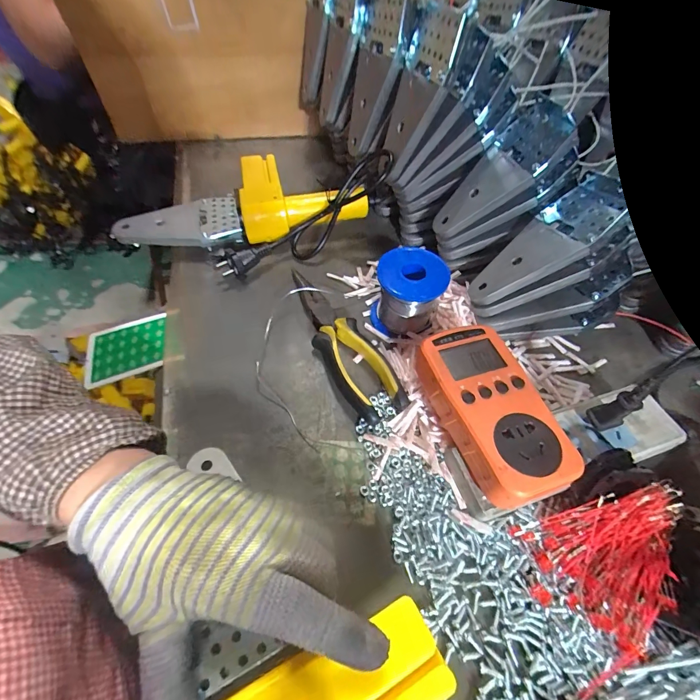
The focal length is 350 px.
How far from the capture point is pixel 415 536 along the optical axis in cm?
24.4

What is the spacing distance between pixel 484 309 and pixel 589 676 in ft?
0.841

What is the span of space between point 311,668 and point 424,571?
0.311 ft

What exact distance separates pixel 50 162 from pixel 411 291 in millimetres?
2194

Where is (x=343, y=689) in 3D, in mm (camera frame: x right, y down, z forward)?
(-3, 155, 161)

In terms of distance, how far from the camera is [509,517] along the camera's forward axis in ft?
0.803

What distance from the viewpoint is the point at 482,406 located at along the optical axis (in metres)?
0.233

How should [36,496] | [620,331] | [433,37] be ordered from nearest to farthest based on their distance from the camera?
[36,496] → [433,37] → [620,331]

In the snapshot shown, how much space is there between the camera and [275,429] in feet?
0.928

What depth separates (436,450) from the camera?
0.879 ft

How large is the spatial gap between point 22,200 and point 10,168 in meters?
0.169

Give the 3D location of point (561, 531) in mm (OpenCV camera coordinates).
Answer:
(141, 121, 235)

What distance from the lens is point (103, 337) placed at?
34.6 centimetres

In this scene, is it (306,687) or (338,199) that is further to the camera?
(338,199)

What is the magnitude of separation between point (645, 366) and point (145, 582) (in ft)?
1.398

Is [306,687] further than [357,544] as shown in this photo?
No

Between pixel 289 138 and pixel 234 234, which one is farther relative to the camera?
pixel 289 138

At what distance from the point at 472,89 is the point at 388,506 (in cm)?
33.9

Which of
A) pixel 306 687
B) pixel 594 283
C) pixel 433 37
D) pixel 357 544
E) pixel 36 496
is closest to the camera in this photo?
pixel 306 687

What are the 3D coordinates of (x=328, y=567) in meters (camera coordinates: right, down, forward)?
(-0.011, 0.110, 0.178)

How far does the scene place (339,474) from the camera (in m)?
0.267

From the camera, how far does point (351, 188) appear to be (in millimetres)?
366

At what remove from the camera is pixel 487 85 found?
30.4 cm
